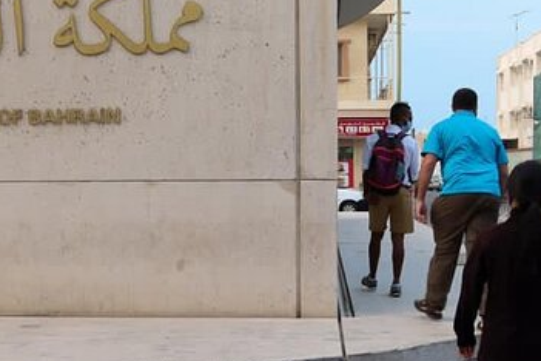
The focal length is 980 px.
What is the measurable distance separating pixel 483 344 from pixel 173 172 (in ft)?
12.6

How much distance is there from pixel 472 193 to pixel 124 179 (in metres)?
2.62

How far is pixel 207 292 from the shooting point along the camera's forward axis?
7.52 metres

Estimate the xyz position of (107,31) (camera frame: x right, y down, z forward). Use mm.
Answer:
(-1247, -1135, 7499)

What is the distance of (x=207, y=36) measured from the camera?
7.46 m

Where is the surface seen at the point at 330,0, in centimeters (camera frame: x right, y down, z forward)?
(45, -134, 732)

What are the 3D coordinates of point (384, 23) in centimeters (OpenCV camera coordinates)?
(440, -604, 3781)

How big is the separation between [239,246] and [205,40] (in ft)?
5.19

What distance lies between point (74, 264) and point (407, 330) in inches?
103

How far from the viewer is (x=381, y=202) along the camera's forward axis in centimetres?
859

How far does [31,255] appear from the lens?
7.59 metres

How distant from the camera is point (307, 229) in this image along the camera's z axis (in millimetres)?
7406

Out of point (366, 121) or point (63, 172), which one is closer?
point (63, 172)

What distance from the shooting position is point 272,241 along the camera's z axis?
7452mm

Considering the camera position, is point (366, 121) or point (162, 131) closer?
point (162, 131)

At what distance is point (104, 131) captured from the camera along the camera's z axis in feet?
24.7

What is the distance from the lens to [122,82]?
7532 millimetres

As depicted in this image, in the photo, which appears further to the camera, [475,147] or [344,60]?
[344,60]

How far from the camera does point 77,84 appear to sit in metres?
7.56

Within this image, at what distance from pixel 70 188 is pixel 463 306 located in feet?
13.5

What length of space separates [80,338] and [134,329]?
460mm
